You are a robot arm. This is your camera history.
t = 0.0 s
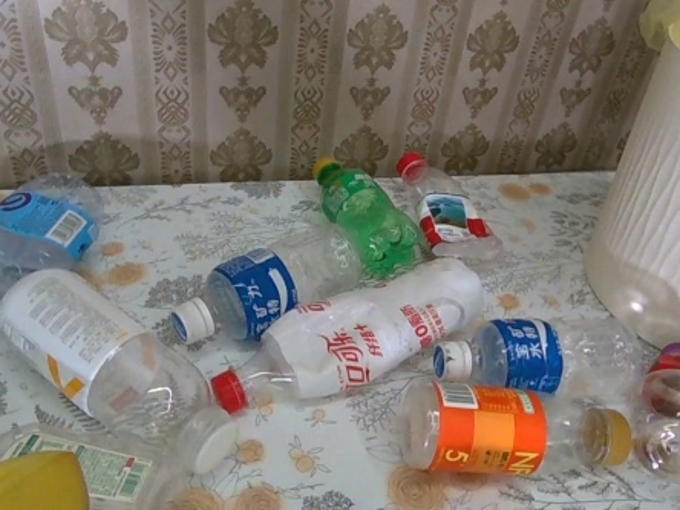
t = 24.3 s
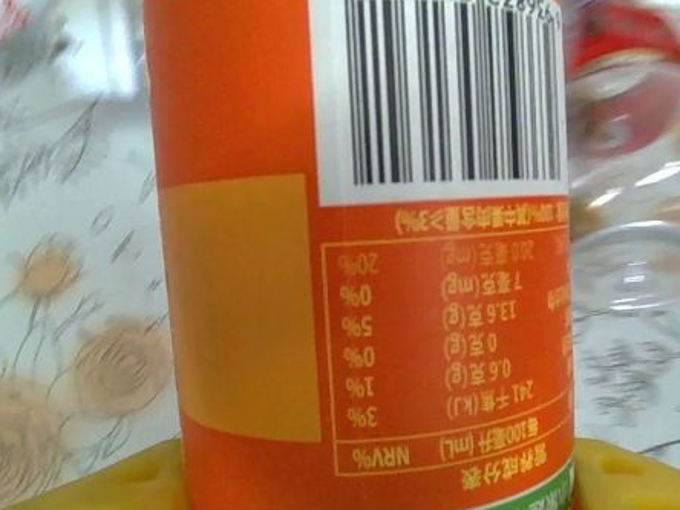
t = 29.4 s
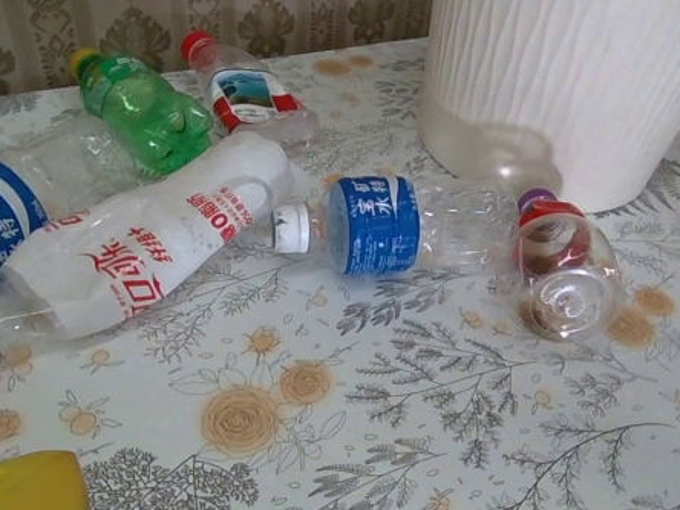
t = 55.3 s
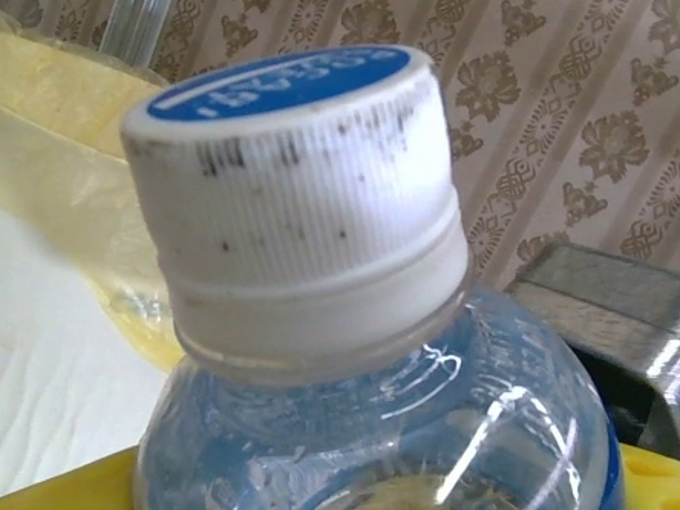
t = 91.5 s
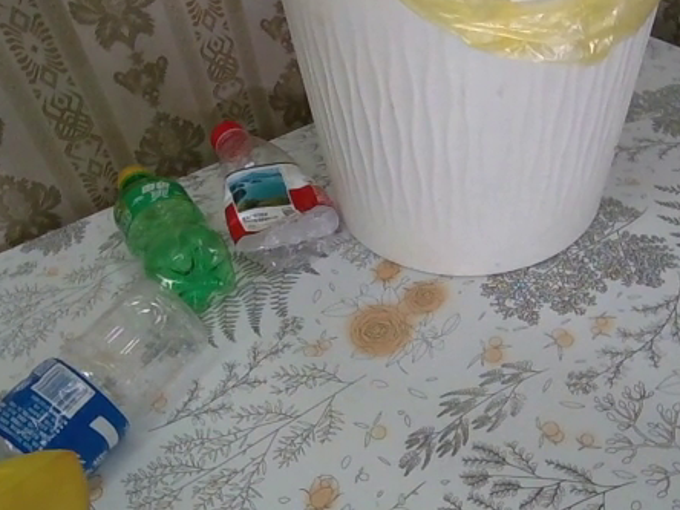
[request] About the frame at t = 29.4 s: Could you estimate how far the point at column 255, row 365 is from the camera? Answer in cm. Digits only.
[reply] 34.3
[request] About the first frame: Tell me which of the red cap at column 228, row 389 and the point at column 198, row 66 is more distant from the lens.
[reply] point at column 198, row 66
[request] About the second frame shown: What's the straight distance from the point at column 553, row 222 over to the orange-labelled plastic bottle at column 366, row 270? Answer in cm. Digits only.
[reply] 2.5
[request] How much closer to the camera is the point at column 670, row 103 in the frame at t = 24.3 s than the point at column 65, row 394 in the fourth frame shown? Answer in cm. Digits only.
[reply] 10.3
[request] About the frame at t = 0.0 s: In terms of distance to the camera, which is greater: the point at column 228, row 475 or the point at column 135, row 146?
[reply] point at column 135, row 146
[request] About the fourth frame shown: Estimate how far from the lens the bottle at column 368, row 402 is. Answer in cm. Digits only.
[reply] 6.8
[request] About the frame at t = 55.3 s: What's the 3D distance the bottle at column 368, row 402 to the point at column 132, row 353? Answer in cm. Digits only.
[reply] 25.8
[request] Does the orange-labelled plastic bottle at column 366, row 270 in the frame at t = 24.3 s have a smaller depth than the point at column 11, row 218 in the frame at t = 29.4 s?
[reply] Yes.
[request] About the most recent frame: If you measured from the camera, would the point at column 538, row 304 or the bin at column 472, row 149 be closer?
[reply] bin at column 472, row 149
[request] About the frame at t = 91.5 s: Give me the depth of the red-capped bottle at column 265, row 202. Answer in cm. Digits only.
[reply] 46.6
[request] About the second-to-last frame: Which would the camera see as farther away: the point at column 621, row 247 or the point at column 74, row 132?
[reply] point at column 621, row 247
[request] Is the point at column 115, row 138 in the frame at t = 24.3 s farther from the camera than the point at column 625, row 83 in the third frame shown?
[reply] No.
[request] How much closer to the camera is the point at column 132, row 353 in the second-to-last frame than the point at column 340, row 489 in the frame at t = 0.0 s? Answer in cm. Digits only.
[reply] 9.6
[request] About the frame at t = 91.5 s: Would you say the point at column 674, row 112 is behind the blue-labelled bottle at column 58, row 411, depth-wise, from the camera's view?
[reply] Yes.
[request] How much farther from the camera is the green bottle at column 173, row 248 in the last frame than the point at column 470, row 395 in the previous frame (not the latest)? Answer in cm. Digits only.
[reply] 34.4
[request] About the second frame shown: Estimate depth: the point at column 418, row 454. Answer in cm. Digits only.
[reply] 6.1
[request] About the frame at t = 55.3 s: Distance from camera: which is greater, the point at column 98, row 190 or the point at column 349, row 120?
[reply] point at column 98, row 190
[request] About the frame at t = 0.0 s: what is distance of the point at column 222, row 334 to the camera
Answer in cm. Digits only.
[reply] 49.2
